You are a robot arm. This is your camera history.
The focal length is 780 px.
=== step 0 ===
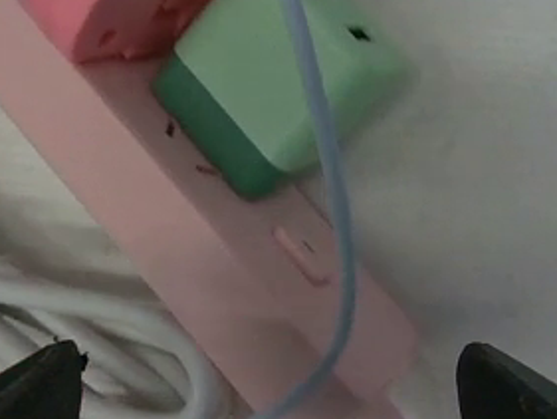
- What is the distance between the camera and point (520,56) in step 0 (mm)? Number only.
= 197
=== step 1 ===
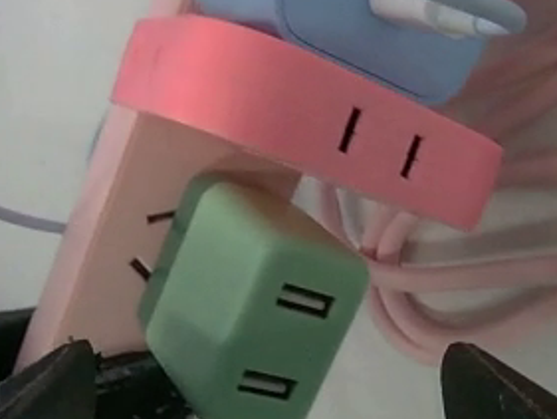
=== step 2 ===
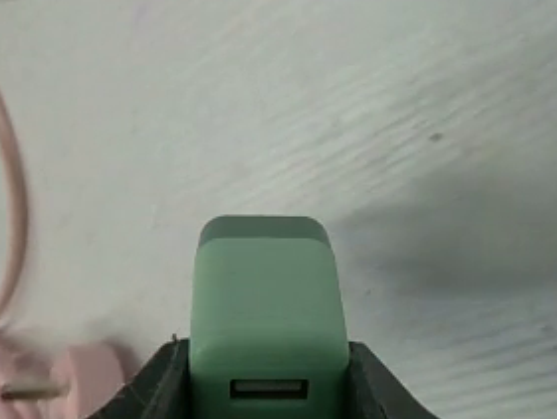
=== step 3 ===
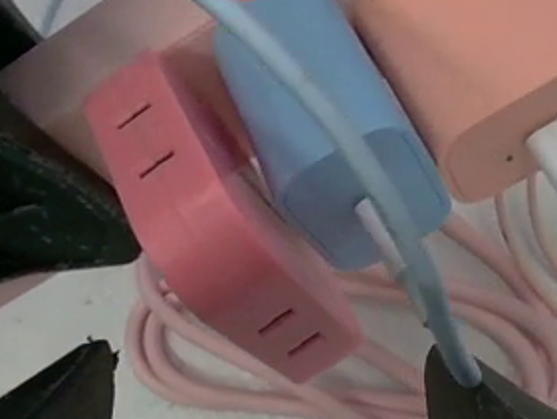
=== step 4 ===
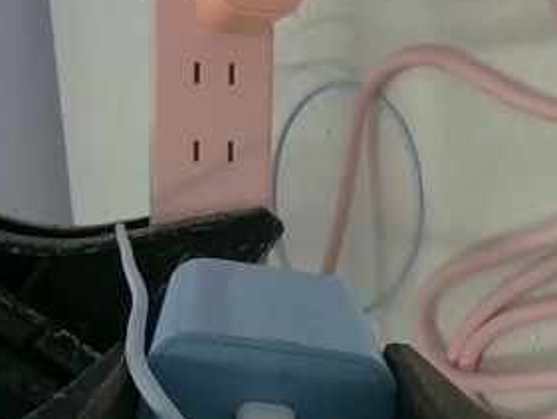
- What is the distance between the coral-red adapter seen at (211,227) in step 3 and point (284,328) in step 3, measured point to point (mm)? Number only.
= 25
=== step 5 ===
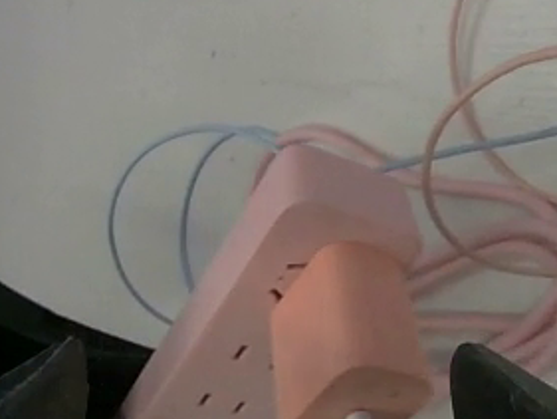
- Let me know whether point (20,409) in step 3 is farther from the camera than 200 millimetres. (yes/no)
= no
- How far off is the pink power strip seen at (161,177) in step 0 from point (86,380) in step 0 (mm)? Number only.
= 68
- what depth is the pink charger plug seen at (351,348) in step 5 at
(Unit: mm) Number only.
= 183
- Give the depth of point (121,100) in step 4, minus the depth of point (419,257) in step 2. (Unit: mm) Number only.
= 408
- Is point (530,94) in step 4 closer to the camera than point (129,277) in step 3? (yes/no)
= yes
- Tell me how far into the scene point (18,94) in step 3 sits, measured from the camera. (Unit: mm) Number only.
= 167
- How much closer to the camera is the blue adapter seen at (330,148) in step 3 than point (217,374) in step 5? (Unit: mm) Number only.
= 117
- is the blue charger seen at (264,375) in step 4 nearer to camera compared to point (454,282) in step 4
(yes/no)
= yes
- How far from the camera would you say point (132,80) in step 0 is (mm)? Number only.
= 187
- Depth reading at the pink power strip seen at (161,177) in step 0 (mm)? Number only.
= 176
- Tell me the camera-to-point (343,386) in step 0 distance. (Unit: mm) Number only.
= 176
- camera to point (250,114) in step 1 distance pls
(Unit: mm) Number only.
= 114
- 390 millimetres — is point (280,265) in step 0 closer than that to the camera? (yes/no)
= yes
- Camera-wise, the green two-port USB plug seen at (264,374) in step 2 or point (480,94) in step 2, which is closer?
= green two-port USB plug seen at (264,374) in step 2
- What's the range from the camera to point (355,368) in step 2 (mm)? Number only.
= 127
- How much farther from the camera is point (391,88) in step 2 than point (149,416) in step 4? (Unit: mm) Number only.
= 57
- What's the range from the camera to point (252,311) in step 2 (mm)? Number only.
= 130
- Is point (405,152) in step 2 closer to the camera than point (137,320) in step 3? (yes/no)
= yes
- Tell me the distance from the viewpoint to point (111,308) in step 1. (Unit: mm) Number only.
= 174
